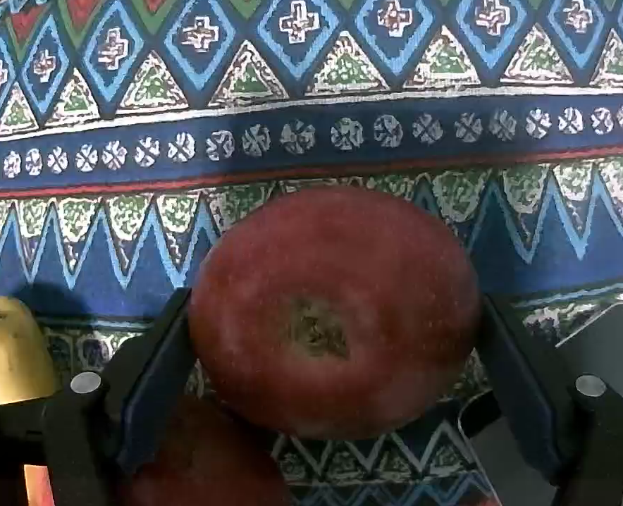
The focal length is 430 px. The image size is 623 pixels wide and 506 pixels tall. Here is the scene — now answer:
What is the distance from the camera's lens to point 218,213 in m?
0.149

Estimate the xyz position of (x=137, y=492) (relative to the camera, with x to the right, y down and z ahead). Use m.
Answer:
(-0.038, 0.054, 0.080)

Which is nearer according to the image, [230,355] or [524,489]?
[230,355]

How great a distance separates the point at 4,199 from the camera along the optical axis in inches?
6.14

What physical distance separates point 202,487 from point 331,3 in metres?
0.154

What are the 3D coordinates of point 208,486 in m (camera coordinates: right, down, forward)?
(-0.024, 0.055, 0.090)

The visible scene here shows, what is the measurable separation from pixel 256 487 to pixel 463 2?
0.168 metres

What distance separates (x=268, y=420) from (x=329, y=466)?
0.063 m

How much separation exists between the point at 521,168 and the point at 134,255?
14.3 centimetres

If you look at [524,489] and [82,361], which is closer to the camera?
[524,489]

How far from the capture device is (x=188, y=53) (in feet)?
0.469

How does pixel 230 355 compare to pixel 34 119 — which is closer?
pixel 230 355

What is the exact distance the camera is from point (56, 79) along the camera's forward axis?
0.148 m

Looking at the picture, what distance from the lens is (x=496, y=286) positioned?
13.9cm

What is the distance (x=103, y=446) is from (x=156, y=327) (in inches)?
1.40

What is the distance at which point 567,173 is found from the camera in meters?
0.136

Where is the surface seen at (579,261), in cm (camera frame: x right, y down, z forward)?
(9.5, 0.6, 13.5)

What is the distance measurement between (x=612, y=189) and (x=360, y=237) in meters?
0.114

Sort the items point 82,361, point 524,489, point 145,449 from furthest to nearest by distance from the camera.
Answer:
1. point 82,361
2. point 524,489
3. point 145,449

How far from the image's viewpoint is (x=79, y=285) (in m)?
0.154

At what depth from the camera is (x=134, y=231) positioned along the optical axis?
0.498ft

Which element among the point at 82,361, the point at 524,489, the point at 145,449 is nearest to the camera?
the point at 145,449

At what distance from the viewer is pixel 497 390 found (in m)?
0.089
